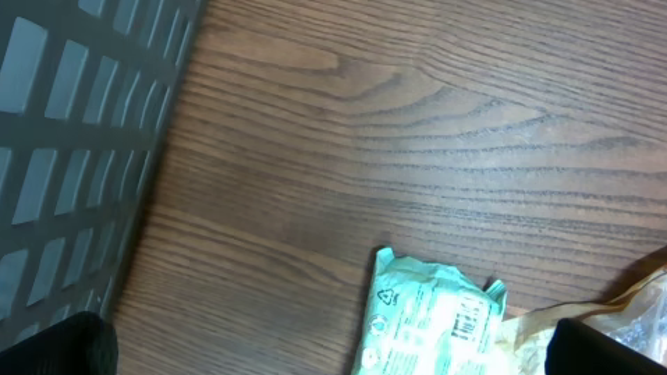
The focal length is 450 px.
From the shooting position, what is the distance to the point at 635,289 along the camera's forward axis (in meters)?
0.261

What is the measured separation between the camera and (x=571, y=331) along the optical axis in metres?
0.089

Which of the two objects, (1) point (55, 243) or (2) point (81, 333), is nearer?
(2) point (81, 333)

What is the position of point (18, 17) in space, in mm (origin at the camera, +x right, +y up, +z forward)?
(-95, 51, 132)

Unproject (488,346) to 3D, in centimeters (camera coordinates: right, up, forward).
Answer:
(8.7, -8.9, 25.7)

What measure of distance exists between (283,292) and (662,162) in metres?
0.243

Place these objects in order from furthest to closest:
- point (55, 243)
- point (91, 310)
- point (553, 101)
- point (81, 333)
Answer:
point (553, 101)
point (91, 310)
point (55, 243)
point (81, 333)

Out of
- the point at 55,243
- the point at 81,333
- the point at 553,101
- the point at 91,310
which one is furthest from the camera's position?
the point at 553,101

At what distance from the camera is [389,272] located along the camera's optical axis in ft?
0.878

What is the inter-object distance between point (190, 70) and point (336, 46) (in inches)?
3.70

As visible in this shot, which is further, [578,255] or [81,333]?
[578,255]

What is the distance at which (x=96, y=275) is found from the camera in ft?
0.812

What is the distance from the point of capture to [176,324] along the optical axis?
0.292 meters

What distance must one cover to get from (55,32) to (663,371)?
18.5 centimetres

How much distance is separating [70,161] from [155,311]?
141 mm

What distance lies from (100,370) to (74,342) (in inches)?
0.61

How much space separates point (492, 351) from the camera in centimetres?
25.8

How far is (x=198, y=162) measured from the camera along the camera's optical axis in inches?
11.28

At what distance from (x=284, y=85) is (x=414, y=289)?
14.5cm

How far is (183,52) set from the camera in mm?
269

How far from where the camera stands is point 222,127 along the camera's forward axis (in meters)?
0.285

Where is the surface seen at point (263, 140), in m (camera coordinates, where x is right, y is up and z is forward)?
(-0.044, 0.030, 0.284)

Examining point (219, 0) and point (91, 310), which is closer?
point (91, 310)
